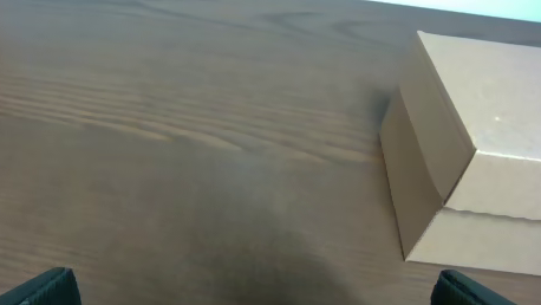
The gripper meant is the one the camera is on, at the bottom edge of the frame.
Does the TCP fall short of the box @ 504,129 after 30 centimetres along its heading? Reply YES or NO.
NO.
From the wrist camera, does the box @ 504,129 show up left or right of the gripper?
Looks like right.
